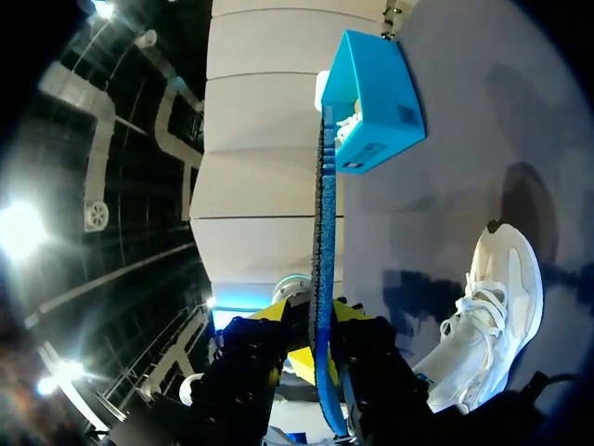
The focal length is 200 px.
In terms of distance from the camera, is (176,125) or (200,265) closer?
(176,125)

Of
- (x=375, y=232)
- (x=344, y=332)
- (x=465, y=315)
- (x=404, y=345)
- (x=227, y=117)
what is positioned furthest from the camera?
(x=227, y=117)

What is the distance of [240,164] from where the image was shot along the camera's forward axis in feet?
5.531

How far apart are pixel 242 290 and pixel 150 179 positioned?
5220mm

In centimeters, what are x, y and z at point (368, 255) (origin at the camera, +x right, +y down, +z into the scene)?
(19.3, 9.0, 62.4)

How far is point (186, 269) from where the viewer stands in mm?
5792

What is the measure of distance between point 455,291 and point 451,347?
16.1cm

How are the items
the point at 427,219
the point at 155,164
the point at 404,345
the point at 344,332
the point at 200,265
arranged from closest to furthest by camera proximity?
the point at 344,332 → the point at 427,219 → the point at 404,345 → the point at 155,164 → the point at 200,265

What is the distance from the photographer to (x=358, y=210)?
70.2 cm

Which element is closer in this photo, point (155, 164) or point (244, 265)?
point (244, 265)

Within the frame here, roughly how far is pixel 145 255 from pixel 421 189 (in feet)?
21.520

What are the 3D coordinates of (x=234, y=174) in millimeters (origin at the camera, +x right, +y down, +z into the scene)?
(-690, -499, 1648)

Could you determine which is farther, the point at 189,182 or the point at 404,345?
the point at 189,182

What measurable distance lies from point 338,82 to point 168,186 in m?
6.523

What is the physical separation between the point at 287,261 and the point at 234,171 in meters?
0.986

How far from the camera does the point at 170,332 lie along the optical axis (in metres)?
4.813

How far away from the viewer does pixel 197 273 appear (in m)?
6.235

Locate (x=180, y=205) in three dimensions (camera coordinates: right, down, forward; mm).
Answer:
(-4359, -774, 5529)

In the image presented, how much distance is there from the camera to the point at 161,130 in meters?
4.299

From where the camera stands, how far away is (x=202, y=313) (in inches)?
252.03

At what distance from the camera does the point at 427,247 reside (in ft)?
1.082

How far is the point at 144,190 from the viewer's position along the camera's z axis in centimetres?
415.9

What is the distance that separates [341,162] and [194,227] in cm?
150.8
